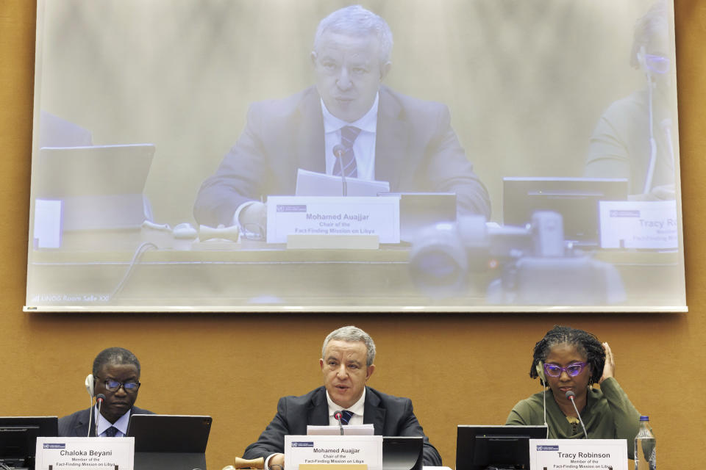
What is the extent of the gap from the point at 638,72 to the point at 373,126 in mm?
1536

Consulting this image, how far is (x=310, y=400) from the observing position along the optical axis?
647cm

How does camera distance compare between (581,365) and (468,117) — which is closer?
(581,365)

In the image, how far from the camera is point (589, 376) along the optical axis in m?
6.52

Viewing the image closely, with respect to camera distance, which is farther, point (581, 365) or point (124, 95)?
point (124, 95)

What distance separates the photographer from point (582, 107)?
29.0ft

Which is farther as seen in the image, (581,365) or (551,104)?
(551,104)

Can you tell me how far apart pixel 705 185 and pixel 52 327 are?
12.2ft

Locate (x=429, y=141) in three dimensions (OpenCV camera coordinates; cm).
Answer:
(43, -53, 880)

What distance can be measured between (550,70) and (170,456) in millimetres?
4256

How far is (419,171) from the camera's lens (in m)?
8.72

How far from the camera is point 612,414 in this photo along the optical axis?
21.0 ft

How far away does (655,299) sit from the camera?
8523mm

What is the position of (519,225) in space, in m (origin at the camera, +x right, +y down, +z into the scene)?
(0.92, -0.05, 8.62)

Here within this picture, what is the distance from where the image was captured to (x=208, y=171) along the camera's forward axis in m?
8.72

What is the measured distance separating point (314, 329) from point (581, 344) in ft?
8.08

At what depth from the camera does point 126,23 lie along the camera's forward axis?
29.1 ft

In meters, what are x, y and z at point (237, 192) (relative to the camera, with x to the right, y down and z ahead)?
(-0.64, -0.24, 8.67)

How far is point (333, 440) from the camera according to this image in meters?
4.95

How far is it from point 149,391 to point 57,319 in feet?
2.14

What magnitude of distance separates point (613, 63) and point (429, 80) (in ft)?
3.45
